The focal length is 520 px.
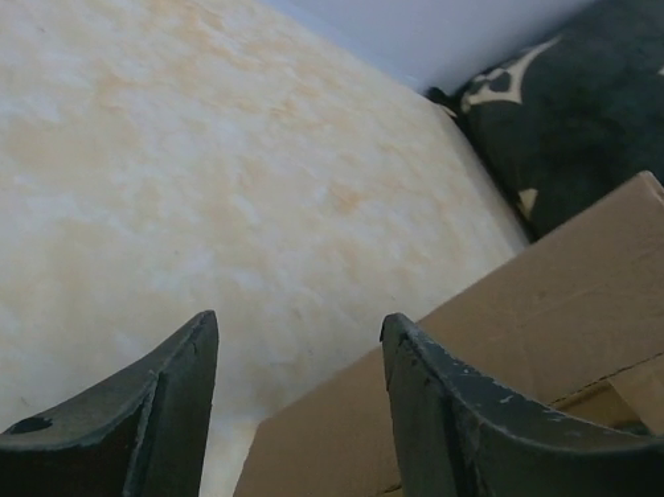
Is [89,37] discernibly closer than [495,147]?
Yes

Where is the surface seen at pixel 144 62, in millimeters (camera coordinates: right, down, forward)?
(-128, -127, 348)

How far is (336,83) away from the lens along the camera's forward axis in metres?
0.55

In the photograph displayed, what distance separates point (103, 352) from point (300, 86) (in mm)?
339

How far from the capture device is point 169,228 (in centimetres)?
28.4

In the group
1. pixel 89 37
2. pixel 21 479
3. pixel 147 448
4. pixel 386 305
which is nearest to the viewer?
pixel 21 479

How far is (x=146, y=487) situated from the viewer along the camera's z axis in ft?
0.26

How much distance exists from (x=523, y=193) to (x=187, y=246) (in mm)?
508

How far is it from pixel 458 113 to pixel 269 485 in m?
0.66

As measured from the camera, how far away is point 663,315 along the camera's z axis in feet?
0.45

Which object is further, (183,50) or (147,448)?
(183,50)

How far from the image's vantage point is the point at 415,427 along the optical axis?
4.21 inches

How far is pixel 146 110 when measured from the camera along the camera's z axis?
323 mm

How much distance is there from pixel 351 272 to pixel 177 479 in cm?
28.3

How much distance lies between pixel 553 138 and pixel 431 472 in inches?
23.92

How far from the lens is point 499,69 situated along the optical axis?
0.72 m

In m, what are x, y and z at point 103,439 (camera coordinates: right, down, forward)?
(-0.029, 0.025, 0.064)

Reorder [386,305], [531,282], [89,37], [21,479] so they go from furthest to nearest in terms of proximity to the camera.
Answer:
[386,305] → [89,37] → [531,282] → [21,479]

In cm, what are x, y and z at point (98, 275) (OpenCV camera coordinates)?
(-11.0, 1.3, 23.7)

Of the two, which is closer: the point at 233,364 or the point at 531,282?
the point at 531,282

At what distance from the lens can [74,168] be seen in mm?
261

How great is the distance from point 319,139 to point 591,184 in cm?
33.1

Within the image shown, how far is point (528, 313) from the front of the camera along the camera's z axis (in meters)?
0.17
